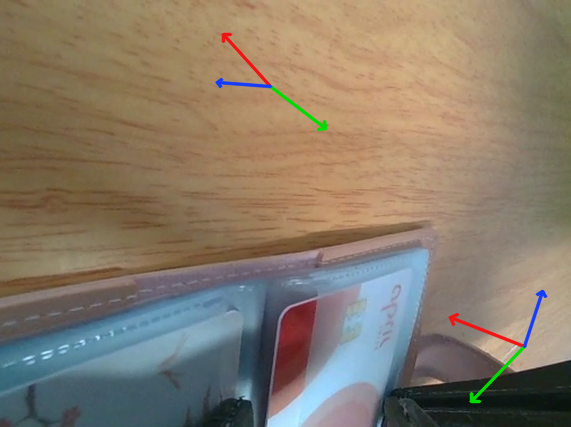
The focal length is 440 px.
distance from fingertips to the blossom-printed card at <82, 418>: 2in
